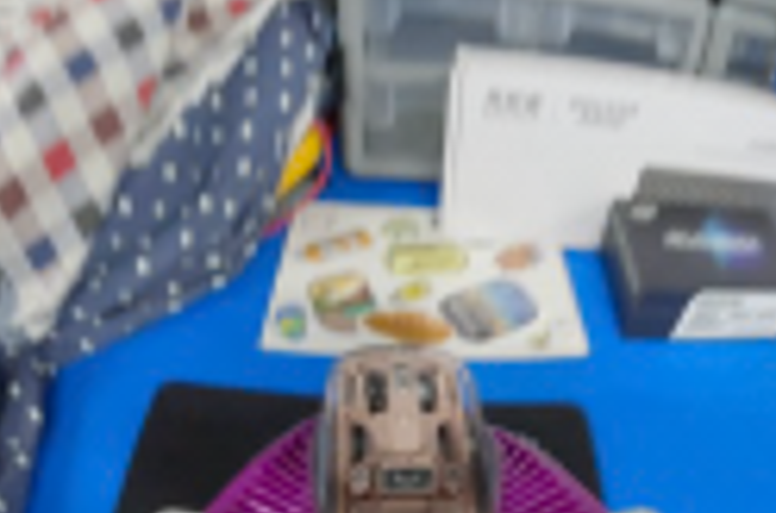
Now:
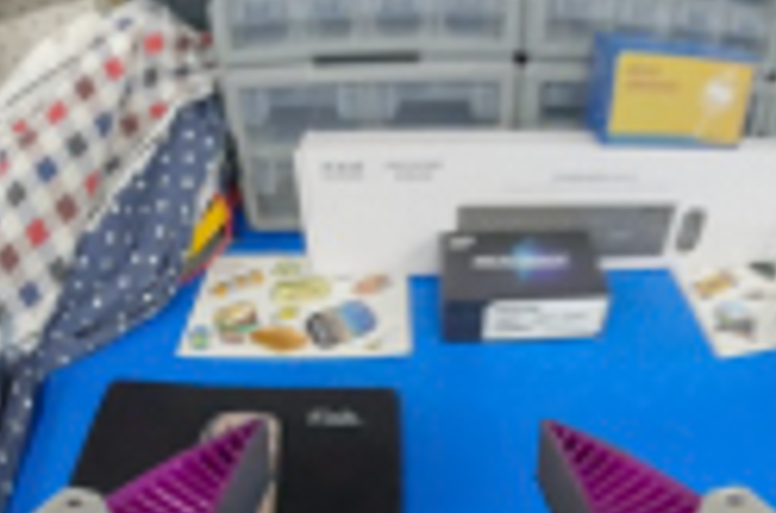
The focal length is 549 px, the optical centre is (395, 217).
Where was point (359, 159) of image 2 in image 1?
[538, 91]
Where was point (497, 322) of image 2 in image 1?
[693, 316]
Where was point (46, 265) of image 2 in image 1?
[70, 211]
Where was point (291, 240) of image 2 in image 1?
[404, 191]
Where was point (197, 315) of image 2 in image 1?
[283, 290]
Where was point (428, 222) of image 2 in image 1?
[605, 182]
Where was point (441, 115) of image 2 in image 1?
[620, 52]
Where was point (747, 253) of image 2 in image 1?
out of view
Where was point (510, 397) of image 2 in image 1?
[708, 413]
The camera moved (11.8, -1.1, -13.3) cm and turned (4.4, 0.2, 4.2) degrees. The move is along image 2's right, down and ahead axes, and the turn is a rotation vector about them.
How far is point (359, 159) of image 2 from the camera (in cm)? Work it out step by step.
Match in image 1: (538, 91)
Lens distortion: small
Corrected for the turn = (538, 91) rotated by (-4.4, -0.2, -4.2) degrees = (526, 125)
Parallax in x = 526 - 359 = 167 px
Pixels from centre = 526 - 395 = 131 px
Depth = (focal length * move right - pixels from centre * move ahead) / parallax = (549 * 11.8 - 131 * (-13.3)) / 167 = (6478.2 - (-1742.3)) / 167 = 8220.5 / 167 = 49.2 cm
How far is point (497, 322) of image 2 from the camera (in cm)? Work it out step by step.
Match in image 1: (693, 316)
Lens distortion: too large to triangulate
Estimated depth ~ 45.7 cm
